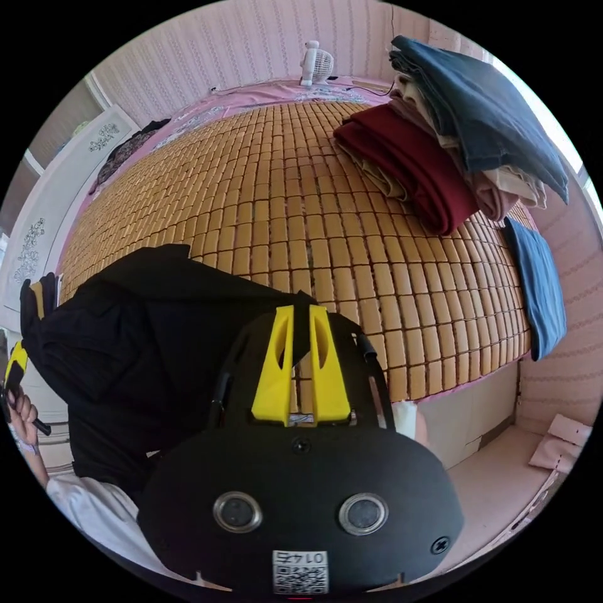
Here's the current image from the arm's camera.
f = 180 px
Question: Tell me how far into the scene the point at (448, 284) sits, measured from the camera.
1) 8.6in
2) 4.8in
3) 2.7in
Answer: 1

Question: Compute the depth of the point at (243, 175) in camera coordinates.
1) 3.4in
2) 6.3in
3) 11.9in
4) 1.8in
Answer: 3

Question: What distance is the point at (339, 196) from the camera at?
1) 108.9in
2) 49.7in
3) 22.7in
4) 10.4in
Answer: 4

